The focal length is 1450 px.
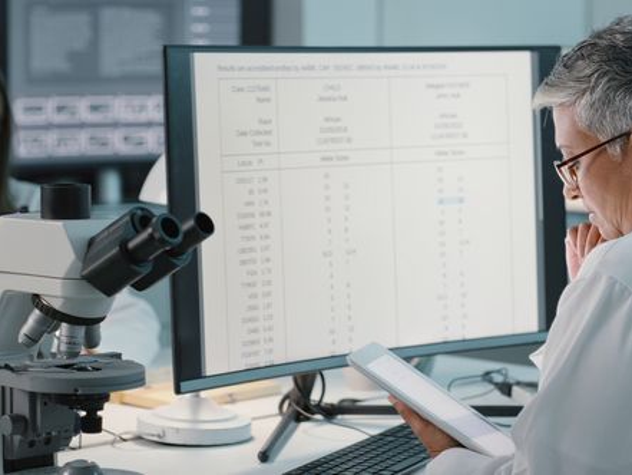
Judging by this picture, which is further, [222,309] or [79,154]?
[79,154]

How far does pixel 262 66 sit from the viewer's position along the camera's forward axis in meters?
1.71

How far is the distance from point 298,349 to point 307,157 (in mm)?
232

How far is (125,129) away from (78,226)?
2.57m

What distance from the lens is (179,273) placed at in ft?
5.40

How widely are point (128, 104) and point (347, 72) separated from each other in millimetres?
2244

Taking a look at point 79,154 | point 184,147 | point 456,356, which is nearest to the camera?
point 184,147

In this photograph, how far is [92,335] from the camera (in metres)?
1.53

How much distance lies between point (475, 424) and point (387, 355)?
0.14 meters

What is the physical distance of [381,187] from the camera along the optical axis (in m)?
1.81

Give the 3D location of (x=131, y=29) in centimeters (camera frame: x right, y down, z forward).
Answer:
(-49, -56, 392)

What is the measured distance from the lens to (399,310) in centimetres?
183

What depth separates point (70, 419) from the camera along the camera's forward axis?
1.51 meters

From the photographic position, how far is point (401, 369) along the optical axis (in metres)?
1.63

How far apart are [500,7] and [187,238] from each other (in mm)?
2477

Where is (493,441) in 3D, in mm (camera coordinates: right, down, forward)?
(187, 215, 1529)

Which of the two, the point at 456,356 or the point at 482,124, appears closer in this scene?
the point at 482,124

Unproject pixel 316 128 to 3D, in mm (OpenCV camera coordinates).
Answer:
(0, -132, 1758)

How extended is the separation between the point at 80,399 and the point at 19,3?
2.51 m

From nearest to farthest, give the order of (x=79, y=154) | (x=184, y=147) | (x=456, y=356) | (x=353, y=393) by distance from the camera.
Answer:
1. (x=184, y=147)
2. (x=353, y=393)
3. (x=456, y=356)
4. (x=79, y=154)

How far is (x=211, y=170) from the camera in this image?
5.50 ft

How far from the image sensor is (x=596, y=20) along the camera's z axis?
362cm
